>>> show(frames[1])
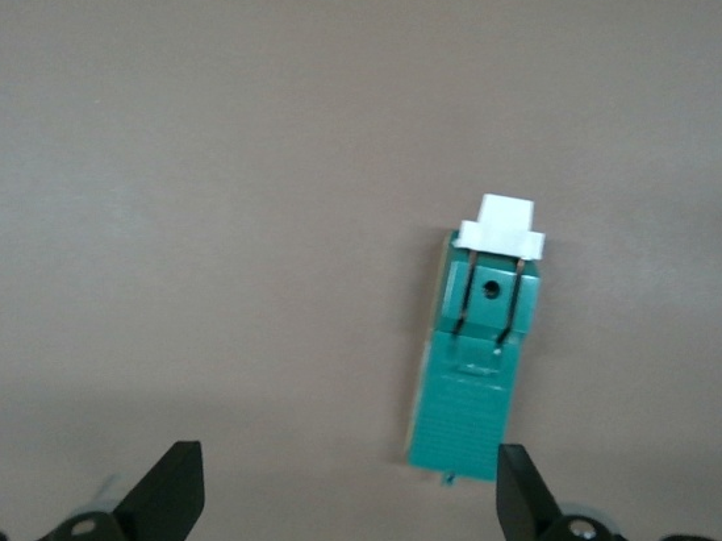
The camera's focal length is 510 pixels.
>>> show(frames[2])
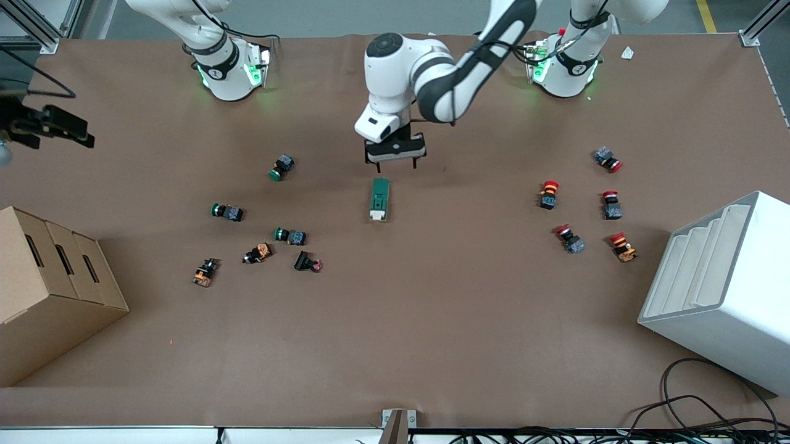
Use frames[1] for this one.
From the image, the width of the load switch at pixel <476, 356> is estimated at 0.04 metres.
